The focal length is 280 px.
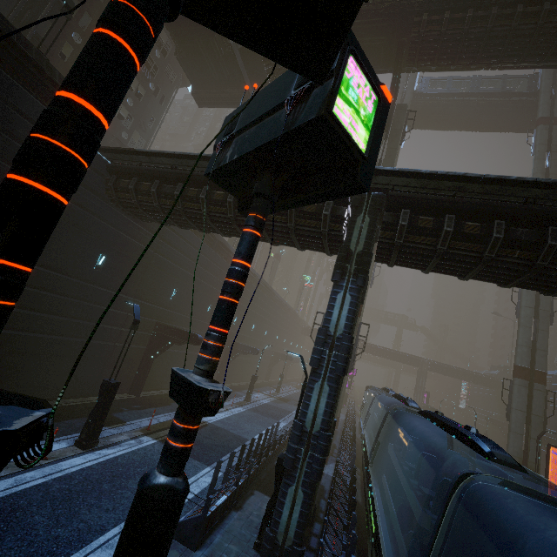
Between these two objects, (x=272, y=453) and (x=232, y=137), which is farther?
(x=272, y=453)

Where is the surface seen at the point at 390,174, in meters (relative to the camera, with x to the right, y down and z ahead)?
(3.72, -3.46, 9.27)

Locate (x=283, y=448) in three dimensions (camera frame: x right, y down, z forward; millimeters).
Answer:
(279, 9909, 16219)

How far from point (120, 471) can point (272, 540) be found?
19.1 feet

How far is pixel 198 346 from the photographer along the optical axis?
82.7 ft

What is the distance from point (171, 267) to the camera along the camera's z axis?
1977cm

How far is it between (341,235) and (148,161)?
9.80 m

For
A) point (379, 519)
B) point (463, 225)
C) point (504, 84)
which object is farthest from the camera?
point (504, 84)

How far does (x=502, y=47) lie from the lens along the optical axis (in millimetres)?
18047

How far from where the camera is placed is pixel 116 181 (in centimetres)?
1362

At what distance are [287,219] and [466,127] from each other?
41.7m

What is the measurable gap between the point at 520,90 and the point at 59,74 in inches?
1973

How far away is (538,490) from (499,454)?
23.2 m

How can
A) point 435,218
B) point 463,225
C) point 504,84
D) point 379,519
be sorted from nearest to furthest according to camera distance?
point 379,519
point 463,225
point 435,218
point 504,84

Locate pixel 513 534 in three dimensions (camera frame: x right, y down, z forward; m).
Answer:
(3.23, 3.51, 3.82)

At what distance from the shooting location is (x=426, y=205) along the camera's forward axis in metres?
9.20

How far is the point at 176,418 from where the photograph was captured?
10.6 ft

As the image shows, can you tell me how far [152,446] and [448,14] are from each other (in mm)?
29931

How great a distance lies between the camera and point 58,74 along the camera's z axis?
12023 millimetres

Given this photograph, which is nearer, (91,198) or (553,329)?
(91,198)

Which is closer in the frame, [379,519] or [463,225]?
[379,519]

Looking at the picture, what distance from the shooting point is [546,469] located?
18562 millimetres

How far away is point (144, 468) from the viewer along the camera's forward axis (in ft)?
34.3
